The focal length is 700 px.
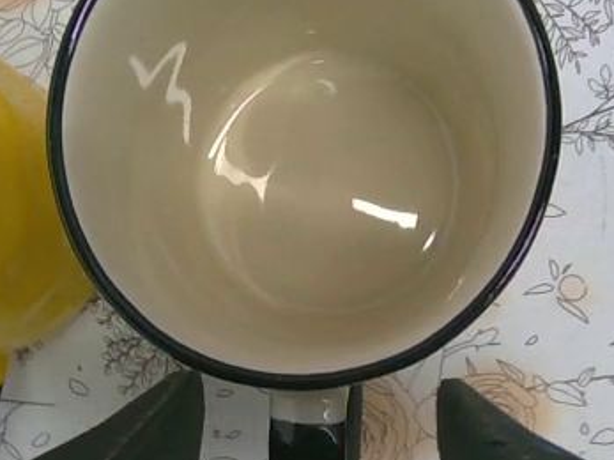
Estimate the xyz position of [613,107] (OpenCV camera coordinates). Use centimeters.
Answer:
(8.7, -3.5, 19.9)

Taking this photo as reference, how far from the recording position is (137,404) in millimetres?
122

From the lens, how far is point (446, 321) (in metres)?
0.116

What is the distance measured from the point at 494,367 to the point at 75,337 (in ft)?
0.414

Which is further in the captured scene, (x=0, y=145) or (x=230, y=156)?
(x=230, y=156)

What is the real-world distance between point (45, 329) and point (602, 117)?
16.8 cm

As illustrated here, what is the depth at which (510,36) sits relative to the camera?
4.78 inches

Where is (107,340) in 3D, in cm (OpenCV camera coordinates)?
(-6.1, 3.4, 21.0)

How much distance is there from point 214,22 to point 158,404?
0.078 meters

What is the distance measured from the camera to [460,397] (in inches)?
4.95

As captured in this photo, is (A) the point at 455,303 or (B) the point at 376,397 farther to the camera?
(B) the point at 376,397

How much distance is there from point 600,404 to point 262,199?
0.374 feet

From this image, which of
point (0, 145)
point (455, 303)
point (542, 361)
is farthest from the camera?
point (542, 361)

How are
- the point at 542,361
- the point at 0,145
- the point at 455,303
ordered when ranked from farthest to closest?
1. the point at 542,361
2. the point at 0,145
3. the point at 455,303

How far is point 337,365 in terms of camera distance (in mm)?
117

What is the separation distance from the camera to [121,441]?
100mm

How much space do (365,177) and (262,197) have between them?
3.0 centimetres

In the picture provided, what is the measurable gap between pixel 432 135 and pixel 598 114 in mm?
50

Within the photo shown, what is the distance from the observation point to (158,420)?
0.368 ft

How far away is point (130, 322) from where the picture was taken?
0.121m

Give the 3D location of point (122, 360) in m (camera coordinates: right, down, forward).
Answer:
(-0.056, 0.040, 0.209)

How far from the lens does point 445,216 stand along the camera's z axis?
19.3 centimetres

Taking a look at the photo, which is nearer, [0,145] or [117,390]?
[0,145]
